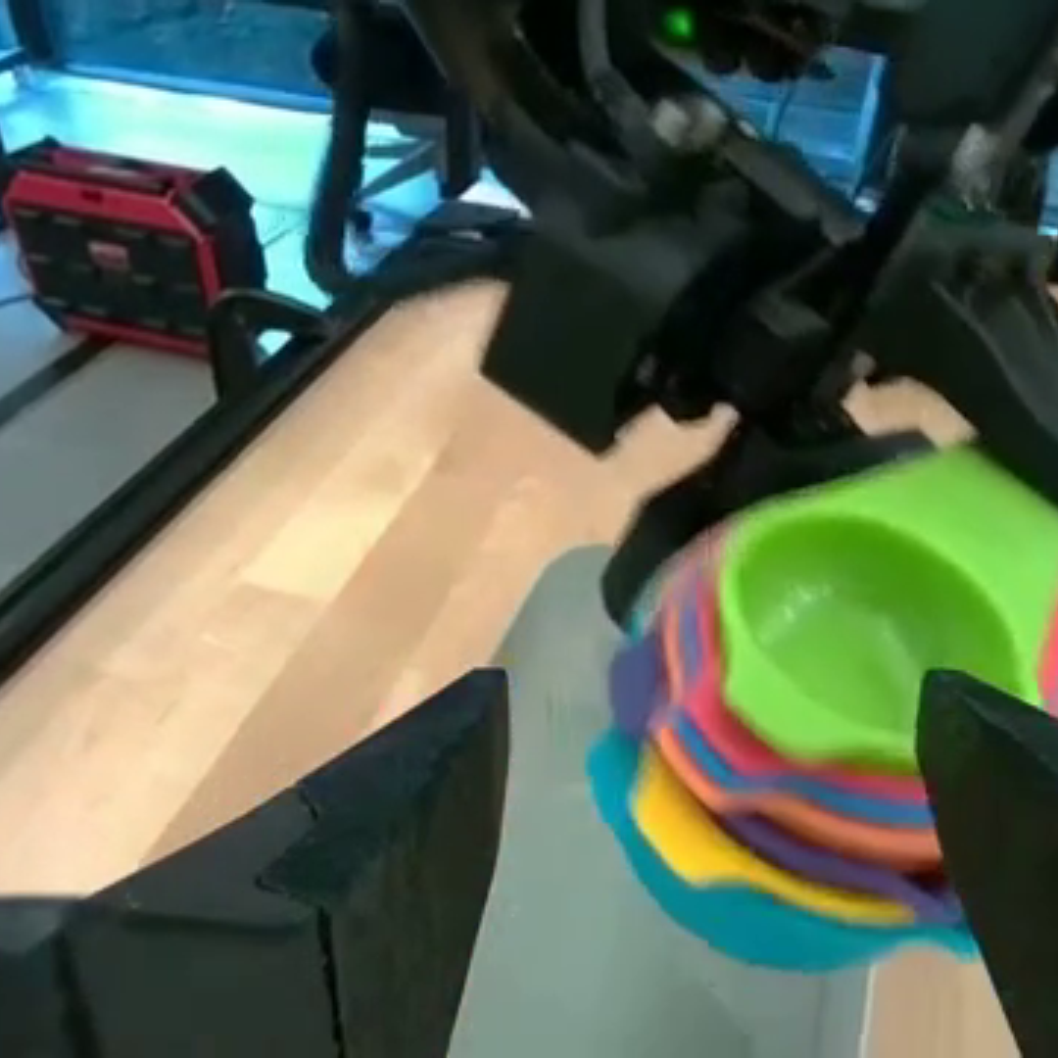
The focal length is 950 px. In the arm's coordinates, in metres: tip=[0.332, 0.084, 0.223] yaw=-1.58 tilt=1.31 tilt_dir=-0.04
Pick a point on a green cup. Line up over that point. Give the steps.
Green cup: at (880, 624)
Spot straight below the gripper: below the picture
Gap right in the picture ~ 0.040 m
Gap up in the picture ~ 0.056 m
Picture right, in the arm's axes = (cos(yaw), sin(yaw)) = (cos(-1.58), sin(-1.58)) = (-0.009, -1.000)
Picture up, in the arm's axes = (-sin(yaw), cos(yaw)) = (1.000, -0.009)
Move = gap right * picture right + gap up * picture up = 0.040 * (-0.009, -1.000) + 0.056 * (1.000, -0.009) = (0.056, -0.041) m
New position = tip + move = (0.332, 0.084) + (0.056, -0.041) = (0.388, 0.043) m
Distance to move = sqrt(0.056**2 + (-0.041)**2) = 0.069 m
Lined up already (within 0.02 m)? 0.069 >= 0.02, so no
